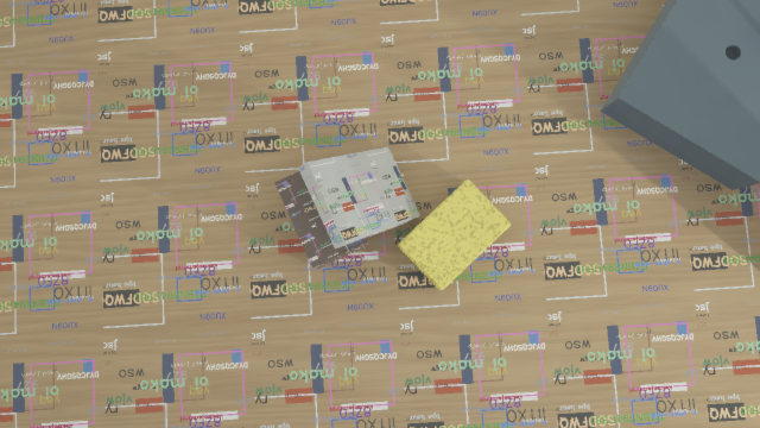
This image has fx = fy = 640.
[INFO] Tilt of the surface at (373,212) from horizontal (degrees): 50 degrees
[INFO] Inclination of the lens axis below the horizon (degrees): 84 degrees
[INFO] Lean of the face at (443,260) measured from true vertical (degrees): 90 degrees
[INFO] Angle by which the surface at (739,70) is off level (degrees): 0 degrees
